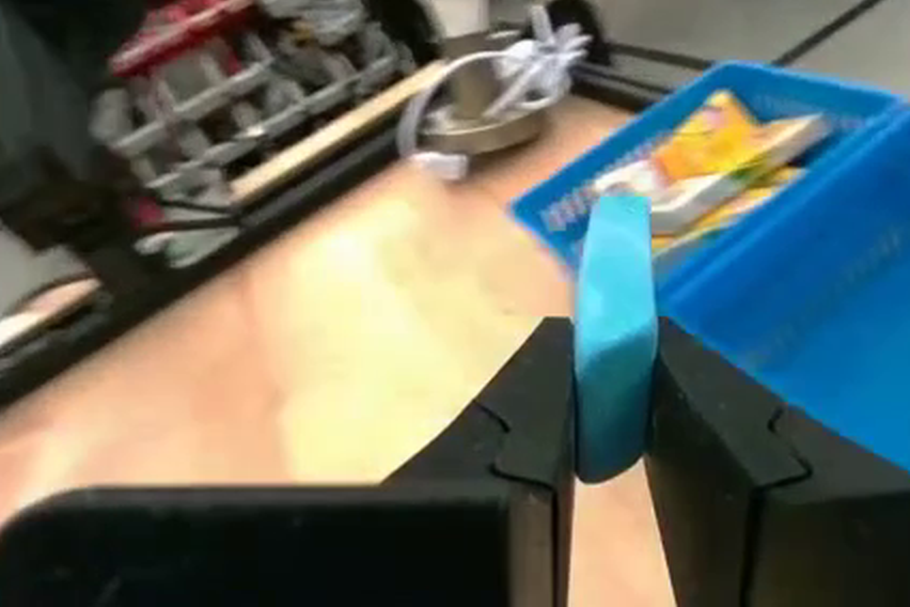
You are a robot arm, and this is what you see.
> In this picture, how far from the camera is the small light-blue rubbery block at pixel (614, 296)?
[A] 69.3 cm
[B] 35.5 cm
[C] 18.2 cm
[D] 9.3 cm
D
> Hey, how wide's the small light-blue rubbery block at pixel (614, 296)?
1.0 cm.
